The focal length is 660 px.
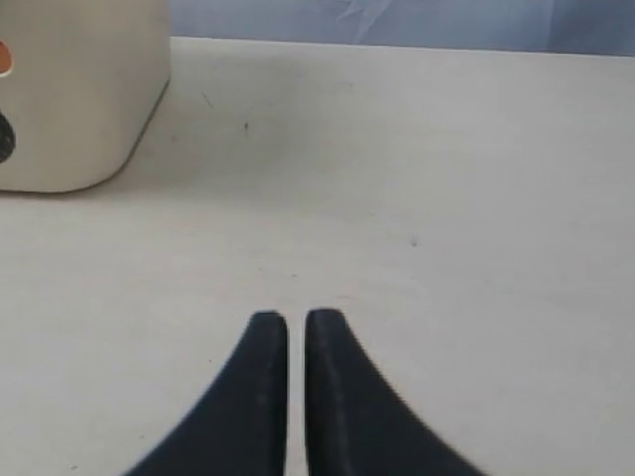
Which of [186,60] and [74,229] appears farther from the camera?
[186,60]

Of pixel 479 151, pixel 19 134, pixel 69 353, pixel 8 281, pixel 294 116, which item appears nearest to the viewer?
pixel 69 353

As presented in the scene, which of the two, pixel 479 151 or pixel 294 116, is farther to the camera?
pixel 294 116

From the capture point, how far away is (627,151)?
1.706 feet

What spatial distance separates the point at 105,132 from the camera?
43.3 centimetres

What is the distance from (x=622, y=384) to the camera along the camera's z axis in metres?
0.342

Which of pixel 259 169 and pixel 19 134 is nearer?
pixel 19 134

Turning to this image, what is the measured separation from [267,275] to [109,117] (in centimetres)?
15.4

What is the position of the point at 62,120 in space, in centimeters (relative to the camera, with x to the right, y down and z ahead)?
(-15.9, -7.3, 40.6)

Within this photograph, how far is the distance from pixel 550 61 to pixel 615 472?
458 millimetres

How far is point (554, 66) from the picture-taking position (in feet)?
2.123

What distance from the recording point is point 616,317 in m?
0.379

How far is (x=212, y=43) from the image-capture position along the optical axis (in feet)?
2.172

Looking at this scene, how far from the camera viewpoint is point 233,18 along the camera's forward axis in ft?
2.605

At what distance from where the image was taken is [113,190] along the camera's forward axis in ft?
1.484

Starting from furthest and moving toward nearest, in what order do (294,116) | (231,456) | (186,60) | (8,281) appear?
(186,60) → (294,116) → (8,281) → (231,456)

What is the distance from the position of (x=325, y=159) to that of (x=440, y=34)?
370mm

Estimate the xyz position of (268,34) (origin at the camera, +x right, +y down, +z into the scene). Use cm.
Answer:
(-6.0, -25.2, 80.4)

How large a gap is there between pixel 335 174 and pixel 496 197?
0.114m

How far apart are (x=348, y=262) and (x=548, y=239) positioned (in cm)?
13.1

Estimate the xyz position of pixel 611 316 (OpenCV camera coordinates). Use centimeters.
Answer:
(16.2, 4.2, 37.9)

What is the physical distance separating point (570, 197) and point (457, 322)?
0.523 feet

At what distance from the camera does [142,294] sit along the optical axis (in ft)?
1.230
